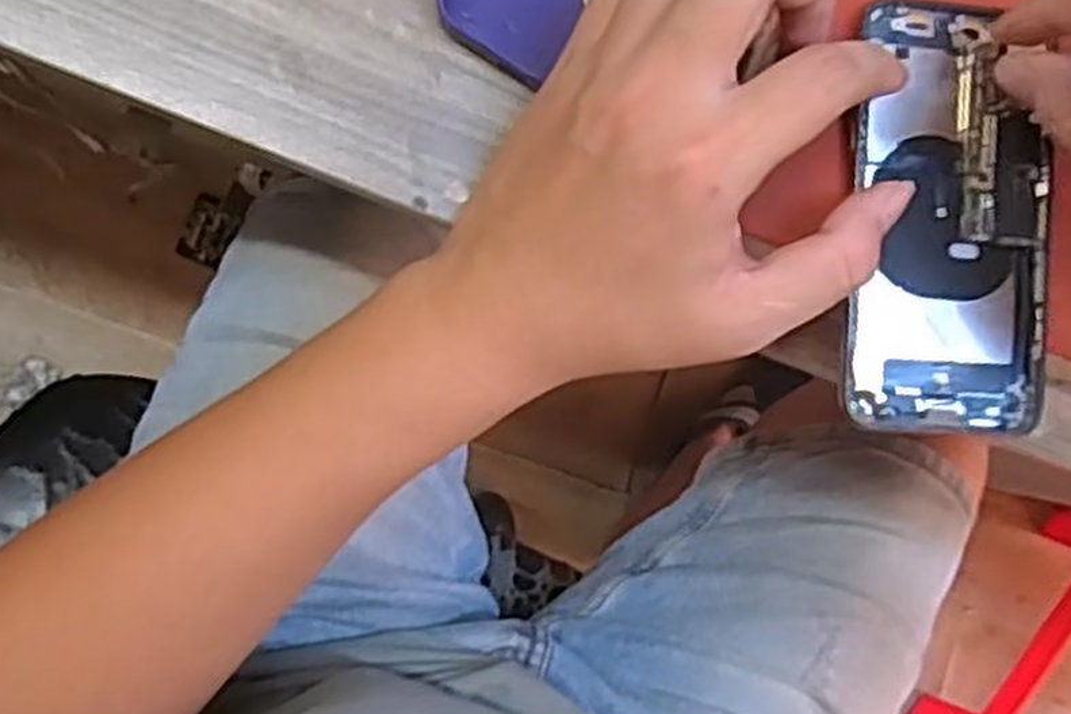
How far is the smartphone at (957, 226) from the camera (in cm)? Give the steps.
Edge pixels: (957, 7), (941, 435)
Real span parallel to the image plane: about 14.3 cm
Apparent span = sqrt((957 - 941)^2 + (435 - 7)^2) = 428 px
Focal length: about 1040 px
Distance = focal length * real span / apparent span = 1040 * 14.3 / 428 = 34.7 cm
